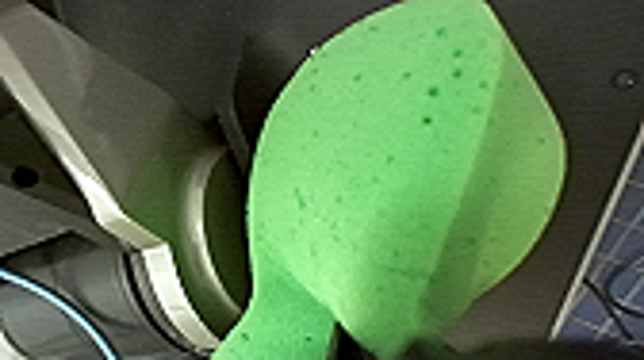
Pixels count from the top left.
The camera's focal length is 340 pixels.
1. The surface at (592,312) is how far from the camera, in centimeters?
That's 54 cm.
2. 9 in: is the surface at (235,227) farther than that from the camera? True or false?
false
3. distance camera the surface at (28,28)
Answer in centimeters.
Roughly 12 cm from the viewpoint.
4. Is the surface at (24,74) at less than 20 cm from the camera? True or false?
true
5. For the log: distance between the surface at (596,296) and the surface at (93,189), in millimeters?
The distance is about 700 mm.
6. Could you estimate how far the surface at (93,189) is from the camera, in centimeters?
Looks like 13 cm.
